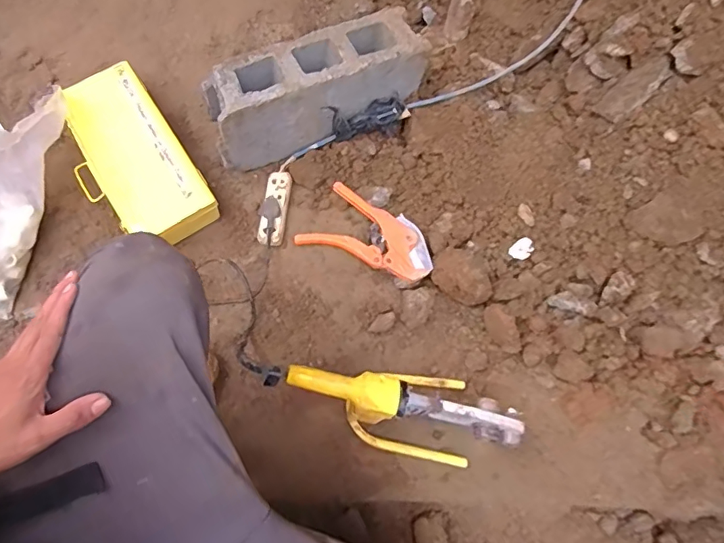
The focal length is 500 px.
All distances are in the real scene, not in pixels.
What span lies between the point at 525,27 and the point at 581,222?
428mm

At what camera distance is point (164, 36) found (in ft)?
3.383

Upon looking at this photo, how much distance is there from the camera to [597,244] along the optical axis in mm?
856

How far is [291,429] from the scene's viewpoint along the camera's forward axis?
811 mm

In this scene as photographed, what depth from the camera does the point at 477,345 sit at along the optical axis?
2.850 ft

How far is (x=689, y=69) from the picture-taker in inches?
32.10

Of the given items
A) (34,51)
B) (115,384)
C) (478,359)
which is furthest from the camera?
(34,51)

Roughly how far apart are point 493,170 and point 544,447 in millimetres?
433

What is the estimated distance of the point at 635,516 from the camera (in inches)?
32.19

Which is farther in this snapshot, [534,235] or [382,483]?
[534,235]

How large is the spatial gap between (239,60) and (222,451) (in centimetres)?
63.9

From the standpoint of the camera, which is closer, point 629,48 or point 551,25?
point 629,48

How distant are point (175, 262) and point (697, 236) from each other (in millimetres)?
740

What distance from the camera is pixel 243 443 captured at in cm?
80.7

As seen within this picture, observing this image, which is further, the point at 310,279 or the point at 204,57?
the point at 204,57

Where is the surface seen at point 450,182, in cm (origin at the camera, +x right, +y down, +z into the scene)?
(14.9, -16.1, 90.8)

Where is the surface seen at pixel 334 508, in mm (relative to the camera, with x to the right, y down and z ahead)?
(-46, 337, 772)

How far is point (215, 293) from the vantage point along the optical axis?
87.2cm

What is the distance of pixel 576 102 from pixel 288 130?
502mm

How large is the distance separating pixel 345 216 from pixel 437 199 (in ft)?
0.529

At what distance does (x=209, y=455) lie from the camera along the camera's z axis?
46.5 cm

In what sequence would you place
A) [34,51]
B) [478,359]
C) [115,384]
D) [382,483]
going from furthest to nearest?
[34,51]
[478,359]
[382,483]
[115,384]

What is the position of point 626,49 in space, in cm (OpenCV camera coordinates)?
(42.2, -36.7, 86.9)
